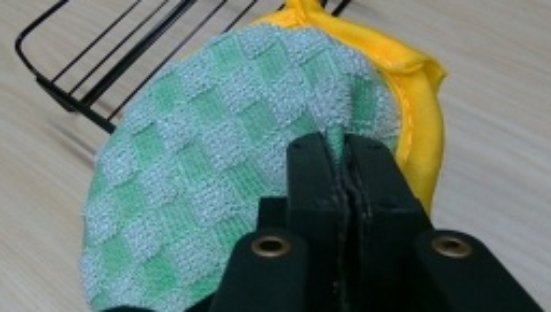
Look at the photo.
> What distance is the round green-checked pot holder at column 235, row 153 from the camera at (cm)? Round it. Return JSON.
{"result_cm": 13}
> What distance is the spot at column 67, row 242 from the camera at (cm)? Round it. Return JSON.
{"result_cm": 28}
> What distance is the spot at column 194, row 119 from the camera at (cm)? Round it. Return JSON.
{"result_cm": 14}
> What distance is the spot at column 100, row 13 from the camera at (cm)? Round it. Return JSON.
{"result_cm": 36}
